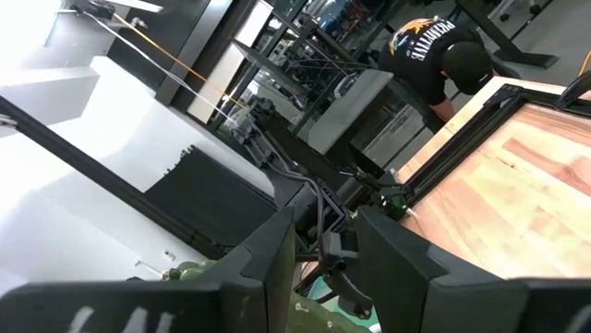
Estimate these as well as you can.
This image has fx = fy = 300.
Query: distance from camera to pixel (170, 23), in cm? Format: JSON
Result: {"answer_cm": 349.8}
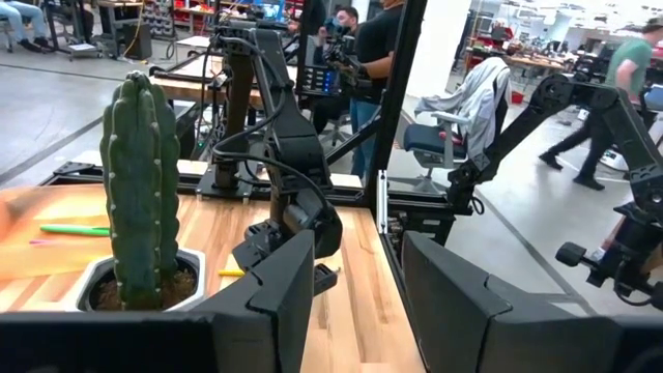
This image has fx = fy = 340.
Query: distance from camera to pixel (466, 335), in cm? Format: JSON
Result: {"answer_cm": 6.8}
